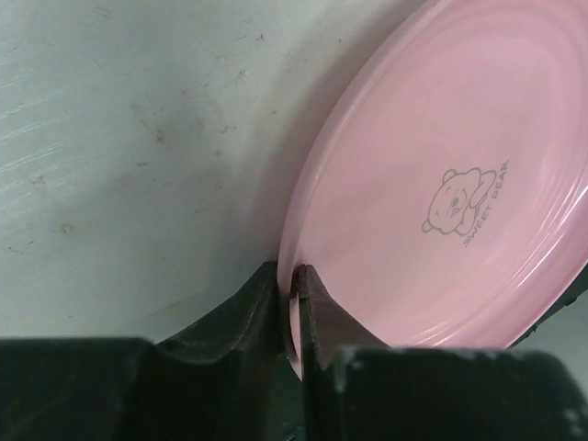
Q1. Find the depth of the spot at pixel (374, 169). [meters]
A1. 0.142

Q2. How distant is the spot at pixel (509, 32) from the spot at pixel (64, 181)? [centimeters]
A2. 15.3

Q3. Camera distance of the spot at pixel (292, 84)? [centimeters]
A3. 12.1

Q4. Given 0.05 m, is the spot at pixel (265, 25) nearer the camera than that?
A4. nope

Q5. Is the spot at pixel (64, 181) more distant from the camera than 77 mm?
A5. yep

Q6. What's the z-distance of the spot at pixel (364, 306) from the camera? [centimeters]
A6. 17.8

